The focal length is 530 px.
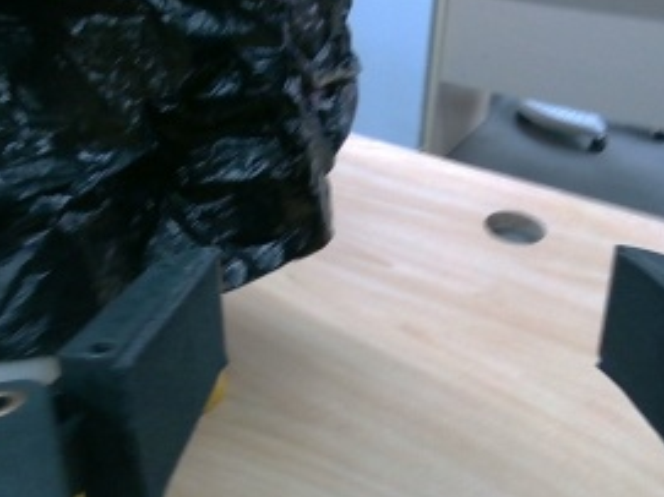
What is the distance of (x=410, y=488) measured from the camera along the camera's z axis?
0.250 meters

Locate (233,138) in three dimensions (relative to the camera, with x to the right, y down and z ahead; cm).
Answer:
(-2.5, -2.9, 14.1)

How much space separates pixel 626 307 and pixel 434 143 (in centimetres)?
169.7

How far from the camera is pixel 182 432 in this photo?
80mm

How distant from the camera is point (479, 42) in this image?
1454 millimetres

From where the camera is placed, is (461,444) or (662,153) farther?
(662,153)

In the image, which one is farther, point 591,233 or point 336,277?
point 591,233

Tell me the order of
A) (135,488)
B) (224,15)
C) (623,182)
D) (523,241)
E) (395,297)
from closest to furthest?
(135,488)
(224,15)
(395,297)
(523,241)
(623,182)

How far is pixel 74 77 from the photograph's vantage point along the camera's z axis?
12.5 centimetres

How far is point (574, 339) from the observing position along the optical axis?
327mm

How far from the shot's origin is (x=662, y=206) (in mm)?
1576

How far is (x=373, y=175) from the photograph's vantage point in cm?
50.8

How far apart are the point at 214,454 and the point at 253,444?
1.9 cm

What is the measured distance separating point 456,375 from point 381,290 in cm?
8.6

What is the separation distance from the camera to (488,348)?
1.056ft

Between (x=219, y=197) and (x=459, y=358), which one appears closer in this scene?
(x=219, y=197)

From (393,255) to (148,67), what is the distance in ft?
0.952

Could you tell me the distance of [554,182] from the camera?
1.699 metres

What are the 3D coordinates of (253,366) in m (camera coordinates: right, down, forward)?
(-0.045, 0.068, 0.313)

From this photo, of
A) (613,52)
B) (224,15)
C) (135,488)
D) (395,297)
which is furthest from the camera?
(613,52)

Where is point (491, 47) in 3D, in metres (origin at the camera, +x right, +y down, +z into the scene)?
(0.444, -0.558, 1.440)

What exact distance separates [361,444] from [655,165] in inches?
76.07

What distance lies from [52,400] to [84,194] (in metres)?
0.077
